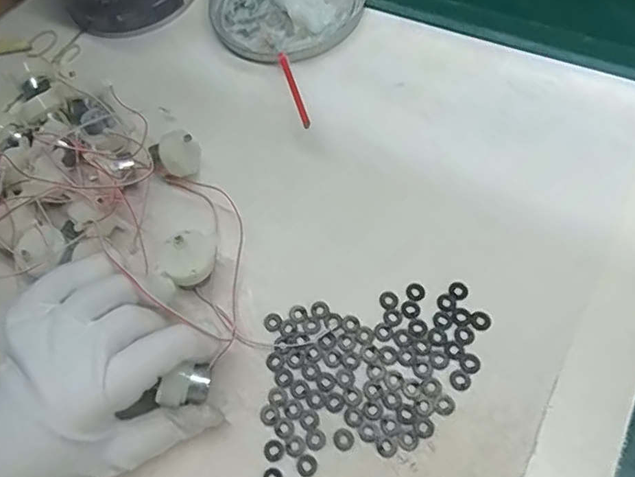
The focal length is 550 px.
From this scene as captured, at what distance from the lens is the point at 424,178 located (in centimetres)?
36.6

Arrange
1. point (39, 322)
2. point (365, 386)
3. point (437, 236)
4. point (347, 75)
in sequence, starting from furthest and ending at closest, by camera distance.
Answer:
point (347, 75) > point (437, 236) > point (365, 386) > point (39, 322)

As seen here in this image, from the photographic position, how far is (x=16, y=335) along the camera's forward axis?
10.82 inches

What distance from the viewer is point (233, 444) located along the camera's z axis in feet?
0.993

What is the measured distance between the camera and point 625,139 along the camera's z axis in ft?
1.201

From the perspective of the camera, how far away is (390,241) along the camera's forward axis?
34.7 centimetres

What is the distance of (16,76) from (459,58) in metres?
0.341

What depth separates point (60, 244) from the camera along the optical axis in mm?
337

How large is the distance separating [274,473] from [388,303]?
111 mm

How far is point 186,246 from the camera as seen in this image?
0.329m

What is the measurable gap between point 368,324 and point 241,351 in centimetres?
7.6

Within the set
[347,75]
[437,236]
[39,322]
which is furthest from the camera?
[347,75]

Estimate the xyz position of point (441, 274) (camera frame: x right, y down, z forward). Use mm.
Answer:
(72, 20, 336)

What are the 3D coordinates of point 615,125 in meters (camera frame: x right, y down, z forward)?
(0.193, -0.075, 0.371)

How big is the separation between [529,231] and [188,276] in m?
0.208

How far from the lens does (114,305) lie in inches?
11.38

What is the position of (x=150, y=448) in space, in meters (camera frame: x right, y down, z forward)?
(-0.088, 0.108, 0.290)

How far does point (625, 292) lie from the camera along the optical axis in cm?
32.5

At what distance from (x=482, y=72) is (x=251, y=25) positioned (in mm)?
188

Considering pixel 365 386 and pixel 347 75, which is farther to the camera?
pixel 347 75

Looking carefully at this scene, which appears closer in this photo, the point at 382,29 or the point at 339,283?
the point at 339,283

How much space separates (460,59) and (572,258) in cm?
16.3

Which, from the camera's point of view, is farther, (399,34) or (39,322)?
(399,34)
